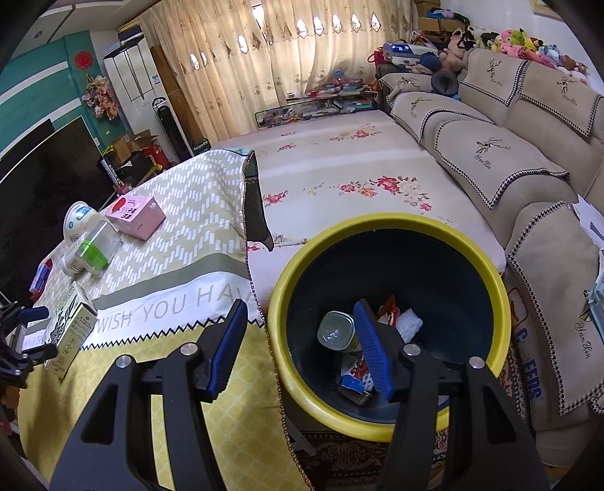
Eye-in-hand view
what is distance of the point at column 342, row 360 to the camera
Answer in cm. 32.3
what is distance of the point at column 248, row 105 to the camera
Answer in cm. 224.4
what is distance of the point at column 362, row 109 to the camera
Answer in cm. 192.7
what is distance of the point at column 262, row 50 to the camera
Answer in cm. 181.5
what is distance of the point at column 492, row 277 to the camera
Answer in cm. 16.7
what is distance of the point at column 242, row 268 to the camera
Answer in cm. 21.2
